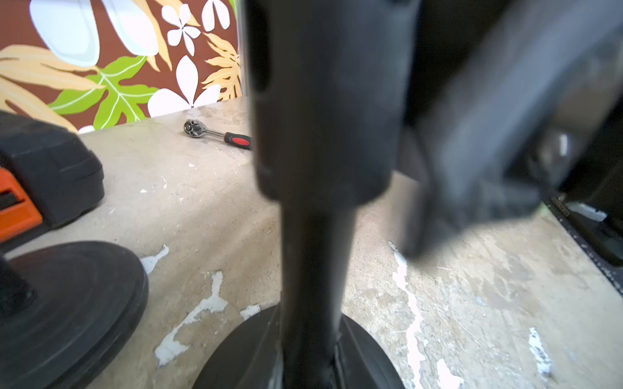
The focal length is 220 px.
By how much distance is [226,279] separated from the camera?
0.171m

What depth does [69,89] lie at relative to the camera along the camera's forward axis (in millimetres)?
370

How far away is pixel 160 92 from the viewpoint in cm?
50.5

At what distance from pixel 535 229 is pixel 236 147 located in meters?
0.425

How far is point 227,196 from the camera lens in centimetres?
25.8

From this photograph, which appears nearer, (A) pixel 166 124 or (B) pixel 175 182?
(B) pixel 175 182

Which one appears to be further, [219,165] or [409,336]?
[219,165]

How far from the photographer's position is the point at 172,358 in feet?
0.418

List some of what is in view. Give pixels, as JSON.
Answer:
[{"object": "pole", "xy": [316, 256]}]

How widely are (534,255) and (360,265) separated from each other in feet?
0.627

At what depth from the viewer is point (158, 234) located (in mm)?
202

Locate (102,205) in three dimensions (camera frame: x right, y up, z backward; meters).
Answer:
(-0.216, -0.013, -0.227)

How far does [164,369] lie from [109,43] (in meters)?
0.533

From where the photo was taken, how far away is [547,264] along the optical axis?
0.712ft

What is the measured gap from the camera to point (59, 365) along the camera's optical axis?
10.7 cm

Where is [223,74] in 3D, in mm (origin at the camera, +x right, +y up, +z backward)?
(-261, 334, -662)

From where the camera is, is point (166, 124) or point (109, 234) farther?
point (166, 124)

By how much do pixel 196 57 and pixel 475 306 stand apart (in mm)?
713
